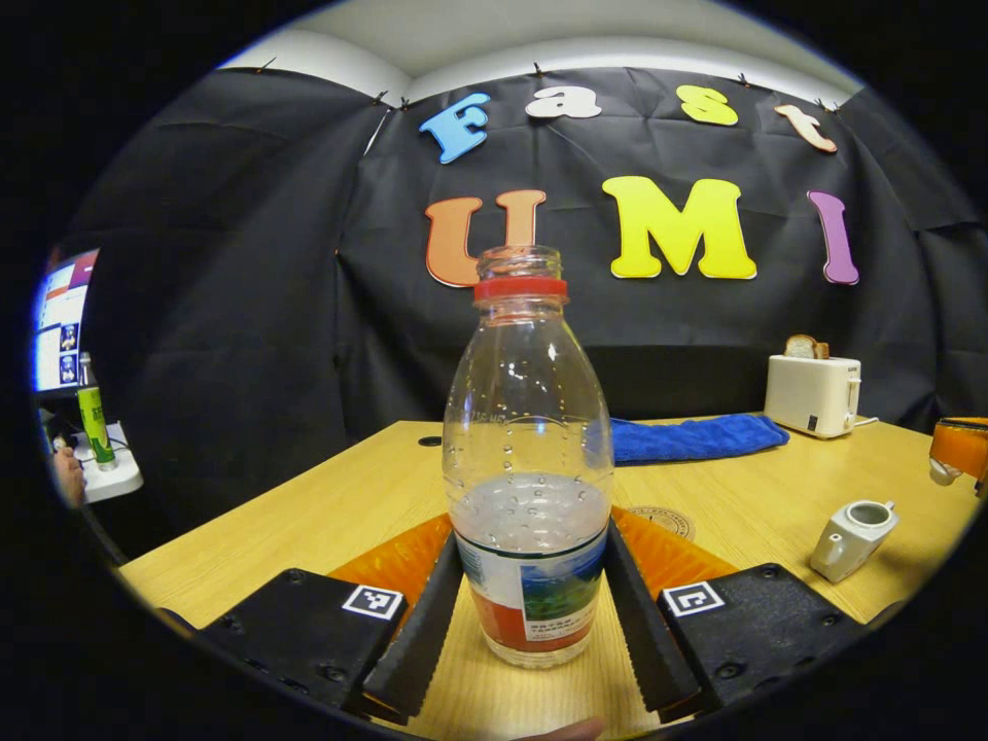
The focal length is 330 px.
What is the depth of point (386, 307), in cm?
68.3
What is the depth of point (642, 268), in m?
0.617
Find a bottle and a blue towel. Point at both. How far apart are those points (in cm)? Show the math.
Bottle: pixel (528, 440), depth ≈ 8.9 cm
Blue towel: pixel (730, 435), depth ≈ 44.4 cm
Offset across the image ≈ 31.7 cm
Depth offset = 44.4 − 8.9 = 35.5 cm
Total distance = √(offset across the image² + depth offset²) = √(31.7² + 35.5²) = 47.6 cm
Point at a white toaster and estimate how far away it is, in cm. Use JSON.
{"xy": [812, 389], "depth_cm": 43.2}
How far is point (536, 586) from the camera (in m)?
0.087
